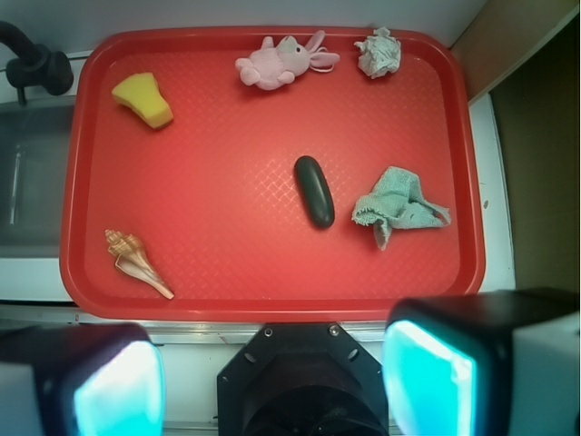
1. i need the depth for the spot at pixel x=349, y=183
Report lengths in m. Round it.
Approximately 0.29 m
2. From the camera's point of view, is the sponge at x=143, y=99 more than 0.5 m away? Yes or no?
No
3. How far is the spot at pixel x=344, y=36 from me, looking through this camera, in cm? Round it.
Approximately 29 cm
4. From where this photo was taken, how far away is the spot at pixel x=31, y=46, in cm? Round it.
Approximately 26 cm
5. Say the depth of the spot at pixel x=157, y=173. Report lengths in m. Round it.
Approximately 0.29 m
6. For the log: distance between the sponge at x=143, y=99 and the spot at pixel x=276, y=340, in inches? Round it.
Approximately 10 in
